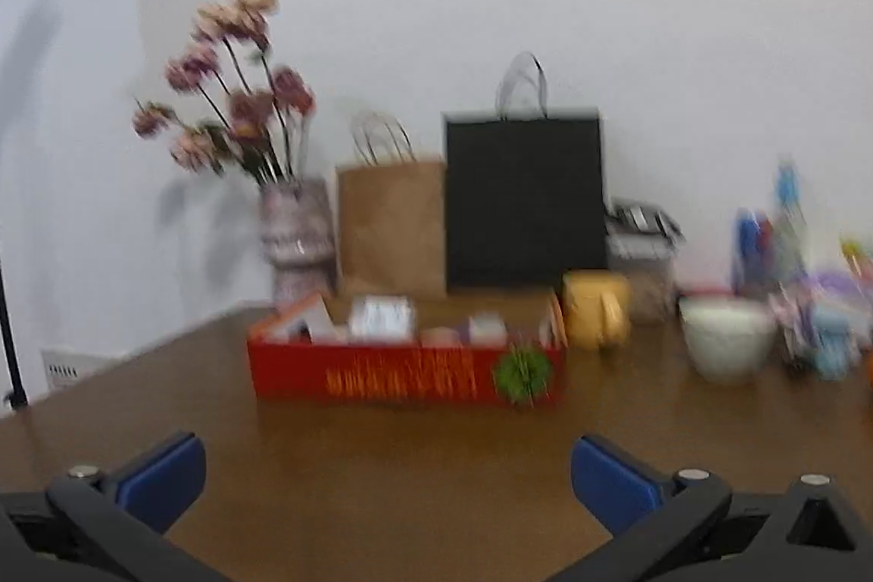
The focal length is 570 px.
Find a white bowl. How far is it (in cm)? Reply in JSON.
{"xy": [728, 334], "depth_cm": 54.5}
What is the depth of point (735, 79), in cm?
79.3
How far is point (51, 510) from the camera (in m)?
0.074
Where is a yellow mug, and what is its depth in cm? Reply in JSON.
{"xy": [597, 297], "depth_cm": 71.7}
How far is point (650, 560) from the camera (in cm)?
6.3
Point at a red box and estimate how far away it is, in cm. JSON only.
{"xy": [522, 372], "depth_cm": 53.2}
